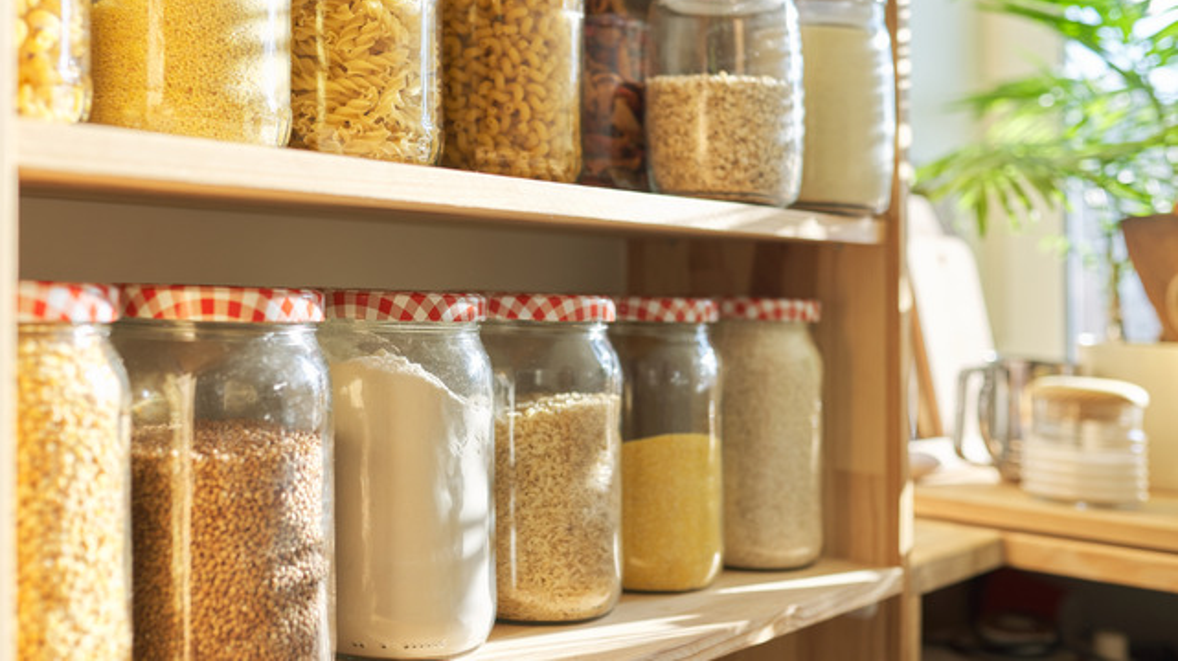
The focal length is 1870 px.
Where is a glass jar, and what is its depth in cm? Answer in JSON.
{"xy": [555, 456], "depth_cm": 103.4}
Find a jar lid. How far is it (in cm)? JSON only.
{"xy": [223, 303], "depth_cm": 86.6}
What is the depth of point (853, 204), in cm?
118.6
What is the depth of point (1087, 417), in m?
1.39
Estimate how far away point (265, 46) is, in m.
0.89
